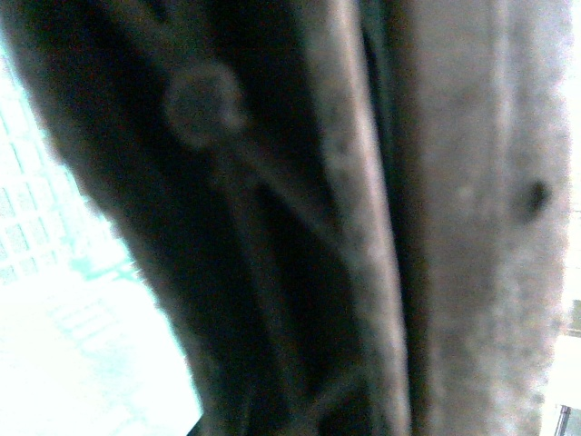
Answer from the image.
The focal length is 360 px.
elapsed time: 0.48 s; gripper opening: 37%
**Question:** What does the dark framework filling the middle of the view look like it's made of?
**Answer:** It looks like it could be metal or hard plastic, but the blur makes it hard to be sure.

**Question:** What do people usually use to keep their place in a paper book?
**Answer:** A bookmark

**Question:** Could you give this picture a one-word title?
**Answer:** Closeup

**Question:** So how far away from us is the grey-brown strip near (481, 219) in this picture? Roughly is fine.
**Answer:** 7 centimeters

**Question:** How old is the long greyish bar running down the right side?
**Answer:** I can't tell its age from a photo.

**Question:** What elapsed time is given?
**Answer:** 0.48 s

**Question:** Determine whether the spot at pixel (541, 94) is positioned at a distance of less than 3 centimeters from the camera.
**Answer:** no

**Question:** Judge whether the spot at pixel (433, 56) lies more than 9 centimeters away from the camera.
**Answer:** no

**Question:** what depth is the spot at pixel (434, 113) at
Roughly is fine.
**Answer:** 6 centimeters

